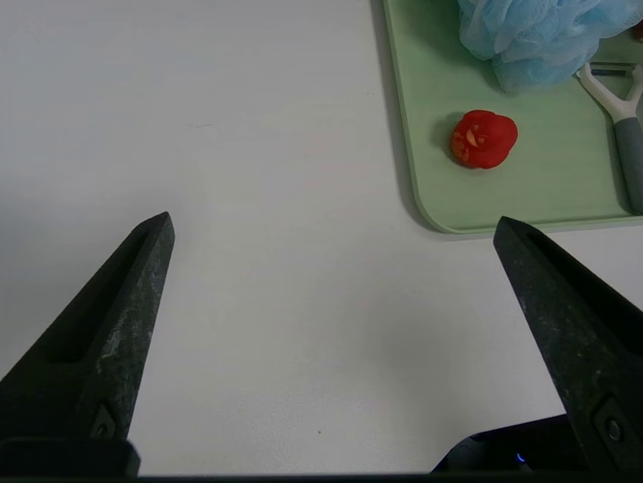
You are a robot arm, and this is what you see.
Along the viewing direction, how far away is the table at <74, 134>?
0.274 m.
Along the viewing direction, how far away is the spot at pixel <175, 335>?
0.268 m.
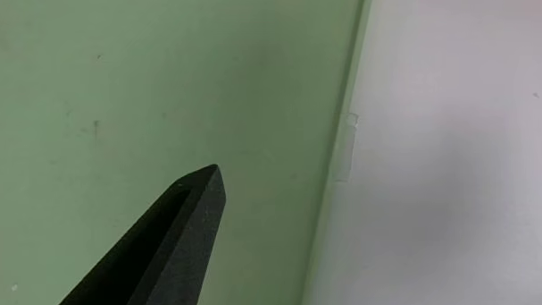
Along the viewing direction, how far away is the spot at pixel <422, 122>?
0.249 m.
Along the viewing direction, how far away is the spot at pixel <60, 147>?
0.277 m.
